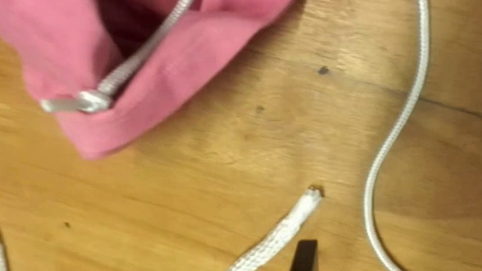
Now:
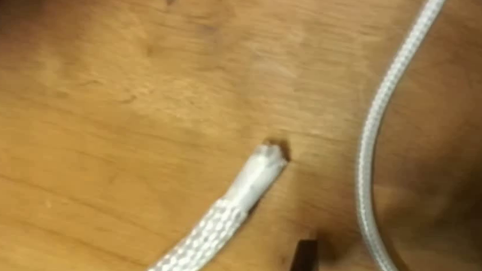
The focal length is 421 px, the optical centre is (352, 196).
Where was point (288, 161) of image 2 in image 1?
[323, 197]
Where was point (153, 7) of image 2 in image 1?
[249, 114]
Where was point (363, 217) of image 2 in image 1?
[368, 230]
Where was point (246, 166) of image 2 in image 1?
[299, 200]
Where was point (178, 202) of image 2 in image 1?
[258, 219]
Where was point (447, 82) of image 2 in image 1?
[413, 156]
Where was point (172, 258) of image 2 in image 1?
[255, 252]
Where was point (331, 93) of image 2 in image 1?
[349, 160]
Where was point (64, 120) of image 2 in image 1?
[193, 172]
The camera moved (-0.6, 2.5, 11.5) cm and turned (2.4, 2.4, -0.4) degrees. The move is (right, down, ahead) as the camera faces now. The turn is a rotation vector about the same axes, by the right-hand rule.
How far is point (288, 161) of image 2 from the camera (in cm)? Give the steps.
Match in image 1: (323, 197)
Lens distortion: small
Without the rotation = (323, 197) rotated by (-2.4, -2.4, 0.4) degrees = (305, 214)
Shift in y = 214 - 161 = 53 px
Pixels from centre = 214 - 196 = 18 px
Depth = (focal length * move down - pixels from centre * move ahead) / shift = (421 * 2.5 - 18 * 11.5) / 53 = (1052.5 - 207) / 53 = 845.5 / 53 = 16.0 cm
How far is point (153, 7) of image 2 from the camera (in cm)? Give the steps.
Match in image 1: (249, 114)
Lens distortion: small
Without the rotation = (249, 114) rotated by (-2.4, -2.4, 0.4) degrees = (231, 131)
Shift in y = 131 - 7 = 124 px
Pixels from centre = 131 - 196 = -65 px
Depth = (focal length * move down - pixels from centre * move ahead) / shift = (421 * 2.5 - (-65) * 11.5) / 124 = (1052.5 - (-747.5)) / 124 = 1800 / 124 = 14.5 cm
